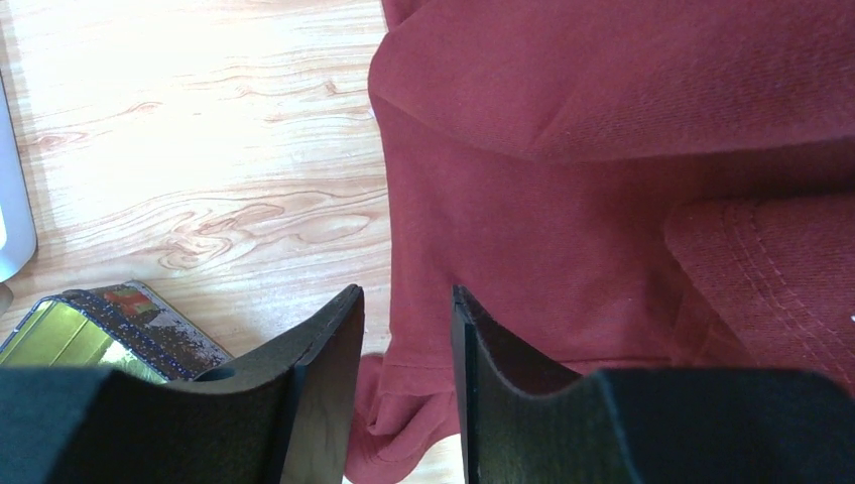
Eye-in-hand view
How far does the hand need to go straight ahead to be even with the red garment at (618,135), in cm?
0.6 cm

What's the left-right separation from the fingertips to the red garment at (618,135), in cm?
5.3 cm to the right

